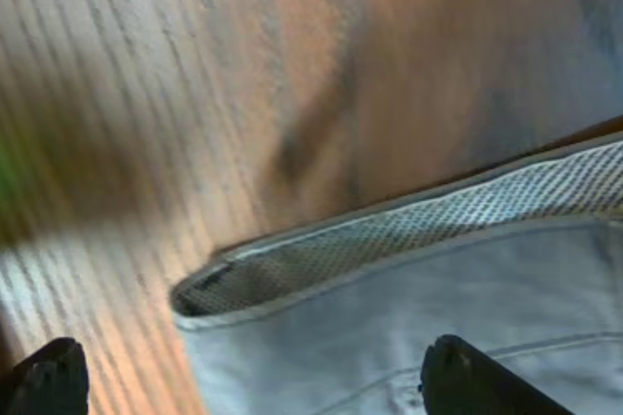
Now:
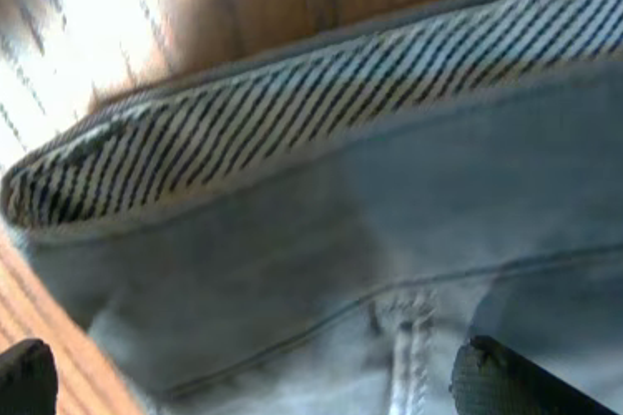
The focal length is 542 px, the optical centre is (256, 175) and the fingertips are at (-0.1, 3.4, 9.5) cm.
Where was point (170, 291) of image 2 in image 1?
[261, 366]
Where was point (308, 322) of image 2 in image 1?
[347, 393]
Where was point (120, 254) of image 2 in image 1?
[233, 341]
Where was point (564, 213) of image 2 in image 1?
[506, 316]
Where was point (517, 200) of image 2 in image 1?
[470, 311]
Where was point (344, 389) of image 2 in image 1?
out of view
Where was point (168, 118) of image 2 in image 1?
[261, 261]
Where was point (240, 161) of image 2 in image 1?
[303, 286]
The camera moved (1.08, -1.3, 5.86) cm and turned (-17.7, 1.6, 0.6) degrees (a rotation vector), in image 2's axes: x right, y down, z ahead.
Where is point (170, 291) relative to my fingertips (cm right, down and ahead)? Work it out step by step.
Same point in image 1: (261, 366)
Lens distortion: small
With the camera's turn undone = (261, 366) rotated by (17.7, -1.6, -0.6) degrees = (247, 191)
Shift in y = 191 - 291 = -100 px
Pixels from centre = 191 - 175 = 16 px
Depth = (focal length × move down - pixels from centre × move ahead) / shift = (542 × (-1.3) - 16 × 5.86) / (-100) = (-704.6 - 93.76) / (-100) = -798.36 / (-100) = 8.0 cm
Right of the camera = (x - centre x) × depth / focal length = (170 - 256) × 8.0 / 542 = -1.3 cm
Down from the camera = (y - centre y) × depth / focal length = (291 - 175) × 8.0 / 542 = 1.7 cm
Offset = (right, down, depth) - fingertips = (-1.3, 1.7, 8.0) - (-0.1, 3.4, 9.5) = (-1.2, -1.7, -1.5) cm
Between the fingers? no
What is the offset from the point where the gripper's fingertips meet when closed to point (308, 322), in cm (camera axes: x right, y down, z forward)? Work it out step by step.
Same point in image 1: (347, 393)
Lens distortion: small
With the camera's turn undone = (347, 393) rotated by (17.7, -1.6, -0.6) degrees = (327, 214)
Shift in y = 214 - 322 = -108 px
Pixels from centre = 214 - 175 = 39 px
Depth = (focal length × move down - pixels from centre × move ahead) / shift = (542 × (-1.3) - 39 × 5.86) / (-108) = (-704.6 - 228.54) / (-108) = -933.14 / (-108) = 8.6 cm
Right of the camera = (x - centre x) × depth / focal length = (308 - 256) × 8.6 / 542 = 0.8 cm
Down from the camera = (y - centre y) × depth / focal length = (322 - 175) × 8.6 / 542 = 2.3 cm
Offset = (right, down, depth) - fingertips = (0.8, 2.3, 8.6) - (-0.1, 3.4, 9.5) = (0.9, -1.1, -0.9) cm
Between the fingers? maybe
